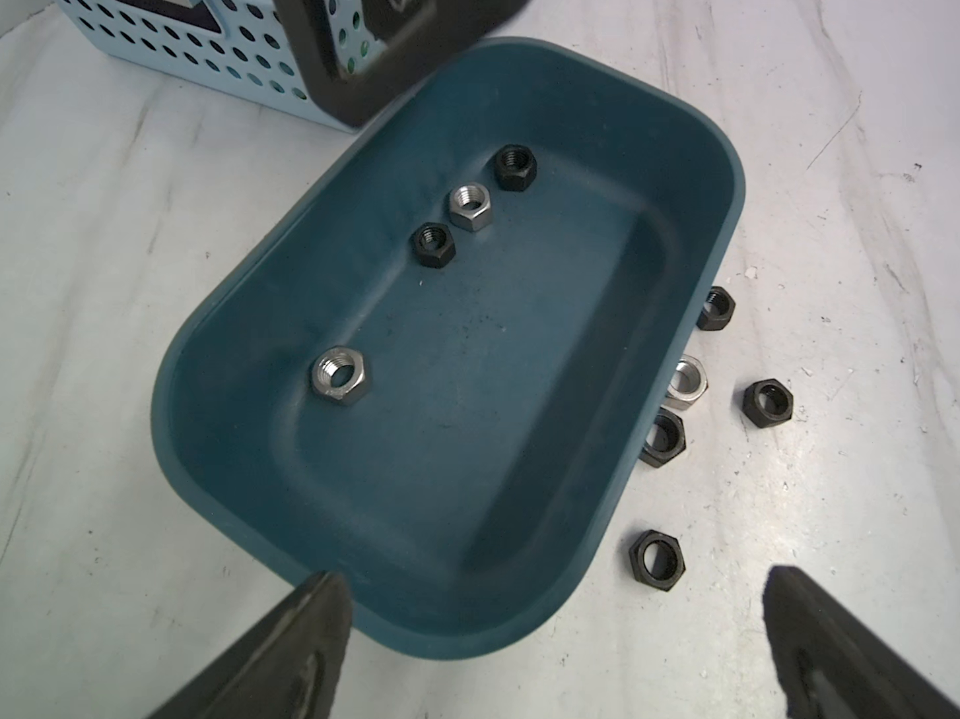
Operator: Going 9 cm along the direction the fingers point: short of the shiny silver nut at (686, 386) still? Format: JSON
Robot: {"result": true}
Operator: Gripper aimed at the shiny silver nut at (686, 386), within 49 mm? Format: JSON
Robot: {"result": false}
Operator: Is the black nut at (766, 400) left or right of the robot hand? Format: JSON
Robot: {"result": "right"}
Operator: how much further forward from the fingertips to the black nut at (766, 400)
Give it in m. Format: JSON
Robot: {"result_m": 0.127}
